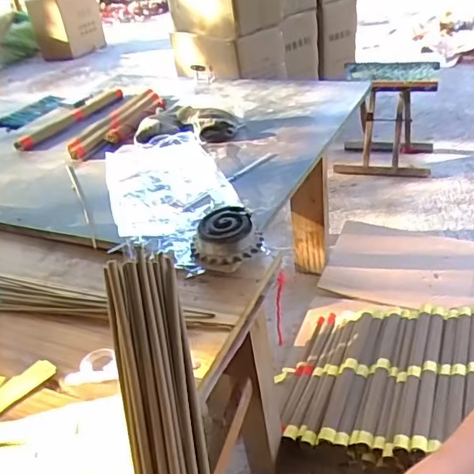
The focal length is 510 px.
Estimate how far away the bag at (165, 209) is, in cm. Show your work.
Edge pixels: (109, 204), (243, 204)
Physical size: about 20.3 cm
Size in pixels = 243 - 109 = 134 px
Depth = focal length * physical size / size in pixels = 510 * 20.3 / 134 = 77.3 cm
